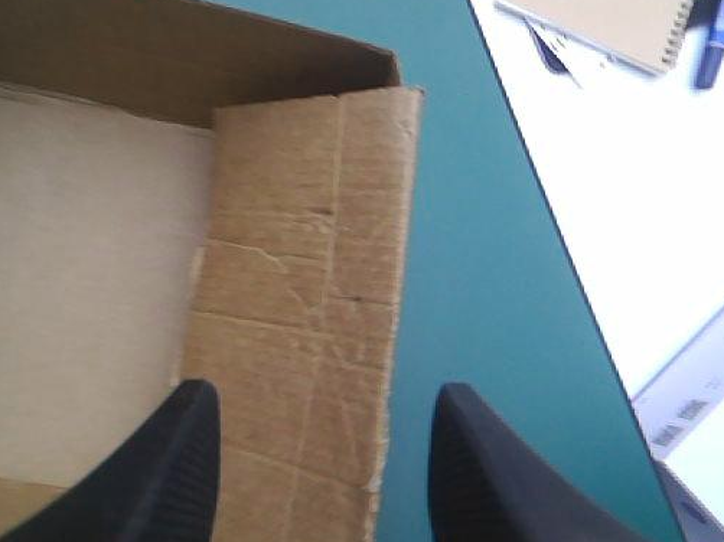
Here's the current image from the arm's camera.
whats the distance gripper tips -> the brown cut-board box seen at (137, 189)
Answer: 238 millimeters
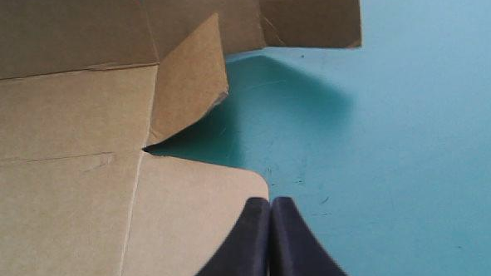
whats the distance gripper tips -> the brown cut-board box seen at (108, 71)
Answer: 310 millimeters
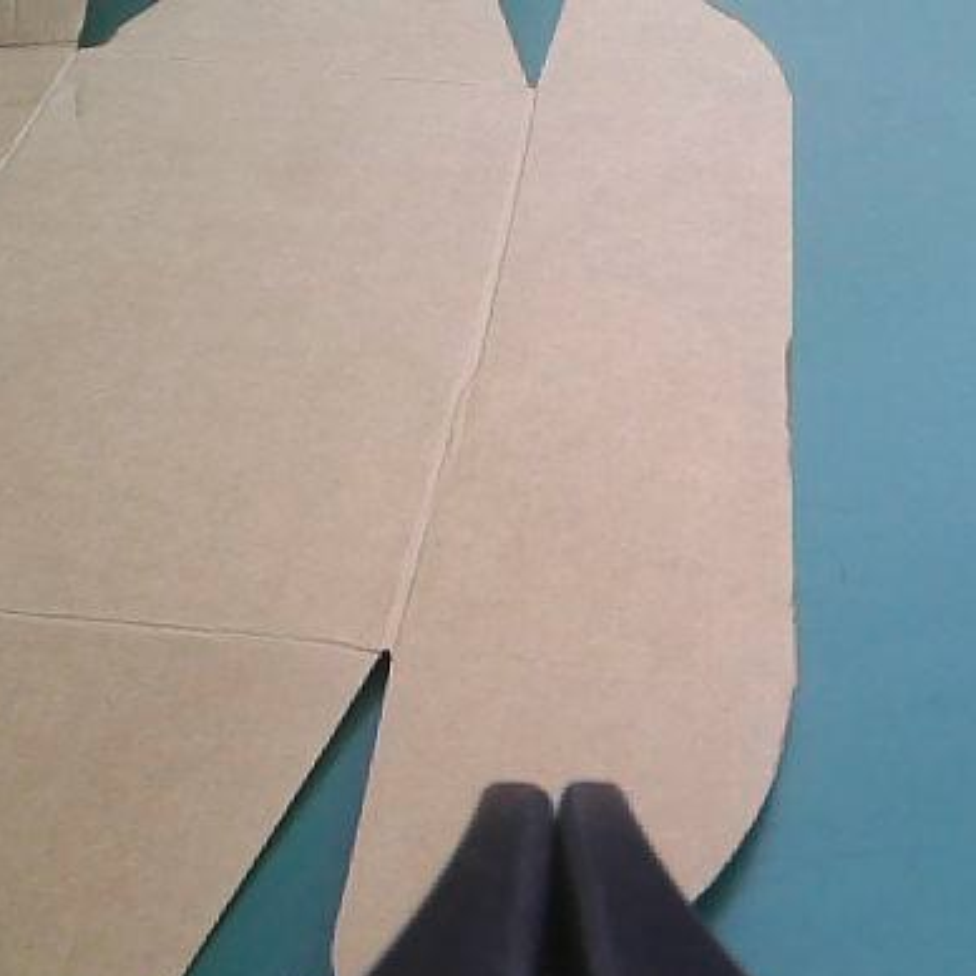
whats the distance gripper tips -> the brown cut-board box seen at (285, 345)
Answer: 282 millimeters
